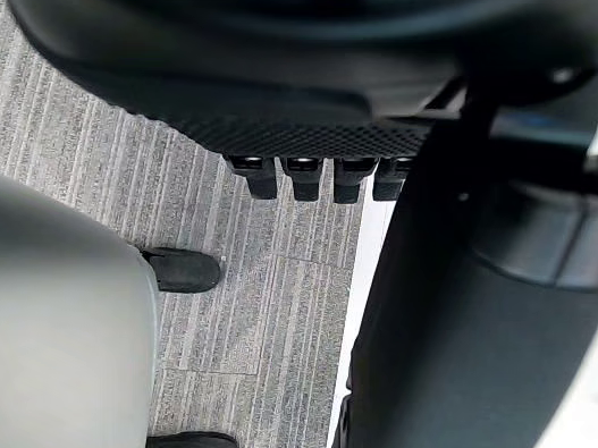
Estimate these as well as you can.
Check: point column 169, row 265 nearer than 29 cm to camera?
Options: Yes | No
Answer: No
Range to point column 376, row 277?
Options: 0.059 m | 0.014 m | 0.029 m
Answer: 0.059 m
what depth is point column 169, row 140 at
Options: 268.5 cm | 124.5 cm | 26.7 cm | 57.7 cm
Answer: 57.7 cm
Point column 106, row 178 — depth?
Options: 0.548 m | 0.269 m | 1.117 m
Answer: 0.548 m
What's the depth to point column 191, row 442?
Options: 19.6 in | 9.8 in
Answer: 19.6 in
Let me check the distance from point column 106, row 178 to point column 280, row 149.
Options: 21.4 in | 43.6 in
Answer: 21.4 in
